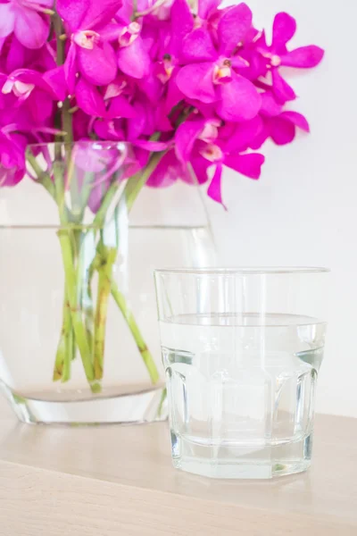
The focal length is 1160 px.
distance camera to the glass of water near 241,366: 560 mm
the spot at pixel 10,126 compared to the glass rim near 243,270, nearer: the glass rim near 243,270
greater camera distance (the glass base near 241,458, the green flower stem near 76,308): the green flower stem
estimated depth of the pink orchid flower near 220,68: 643 mm
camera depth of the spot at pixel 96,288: 669 mm
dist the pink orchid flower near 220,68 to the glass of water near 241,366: 179 mm
